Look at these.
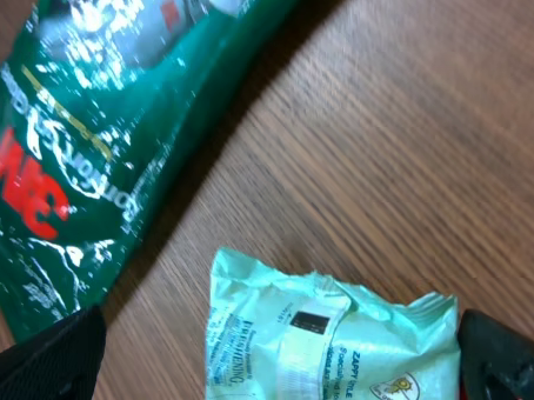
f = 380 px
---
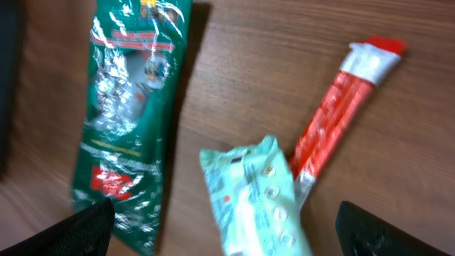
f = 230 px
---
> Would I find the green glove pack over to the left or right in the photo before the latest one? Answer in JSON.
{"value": "left"}
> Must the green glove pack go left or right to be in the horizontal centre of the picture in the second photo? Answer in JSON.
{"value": "right"}
